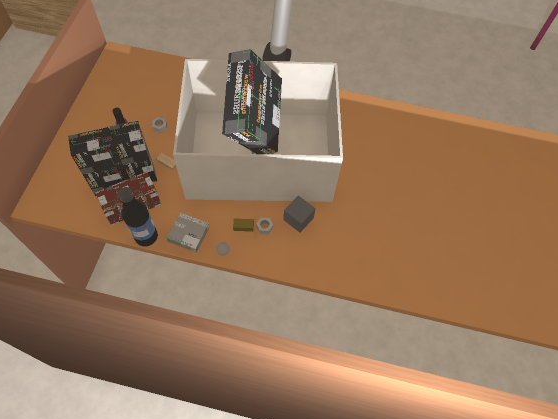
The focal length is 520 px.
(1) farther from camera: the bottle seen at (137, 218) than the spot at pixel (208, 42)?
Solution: no
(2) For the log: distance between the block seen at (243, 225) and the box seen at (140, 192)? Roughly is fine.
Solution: about 0.3 meters
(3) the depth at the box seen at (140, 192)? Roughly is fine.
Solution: about 1.3 meters
